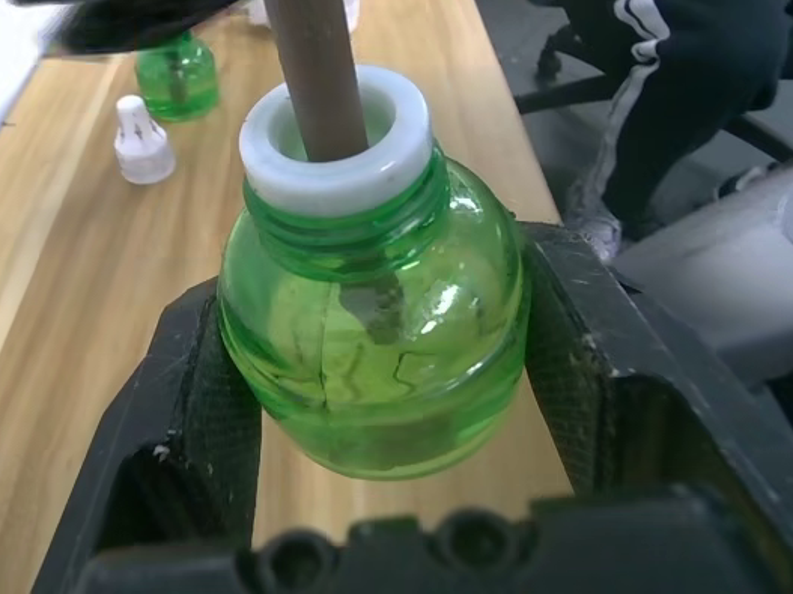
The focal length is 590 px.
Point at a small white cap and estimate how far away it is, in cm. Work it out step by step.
Pixel: (142, 143)
Edge pixels: (125, 97), (153, 182)
Size in the image = √((153 - 125)² + (182 - 97)²) = 89 px
Real size ≈ 4.7 cm
Depth = focal length · real size / size in the image = 590 · 4.7 / 89 = 31.2 cm
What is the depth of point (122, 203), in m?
0.31
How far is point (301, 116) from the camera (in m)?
0.07
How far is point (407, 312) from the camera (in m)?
0.07
